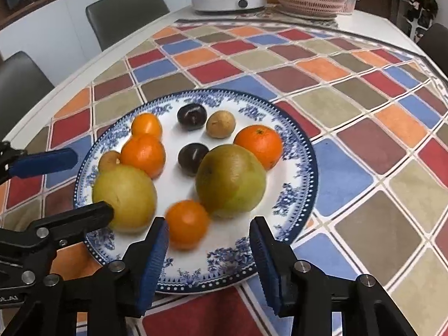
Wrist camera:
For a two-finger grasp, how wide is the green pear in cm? 4.7 cm.
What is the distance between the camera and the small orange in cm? 13.7 cm.
